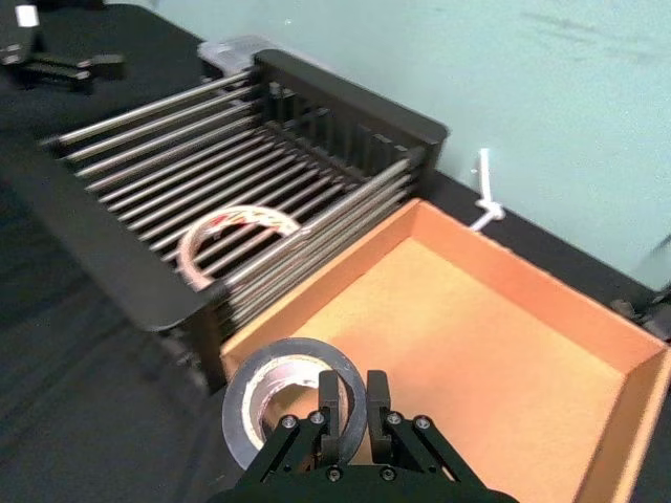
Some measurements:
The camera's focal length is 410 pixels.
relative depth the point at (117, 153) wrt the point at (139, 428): 12 cm.
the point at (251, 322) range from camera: 25 cm.
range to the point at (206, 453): 23 cm.
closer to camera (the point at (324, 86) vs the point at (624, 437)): The point at (624, 437).
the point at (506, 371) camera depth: 28 cm.
